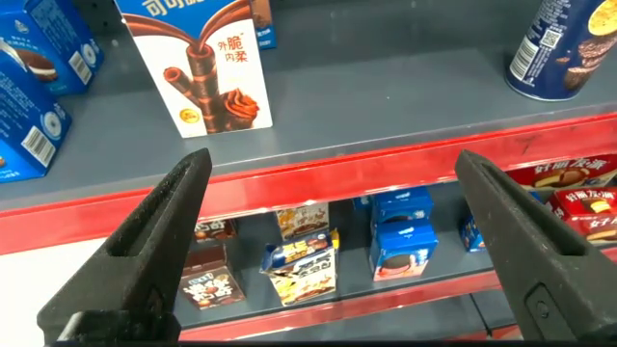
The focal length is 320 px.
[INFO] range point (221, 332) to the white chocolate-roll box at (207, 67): 19 inches
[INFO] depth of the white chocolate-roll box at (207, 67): 9 inches
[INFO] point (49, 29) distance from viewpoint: 11 inches
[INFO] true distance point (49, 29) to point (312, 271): 17 inches
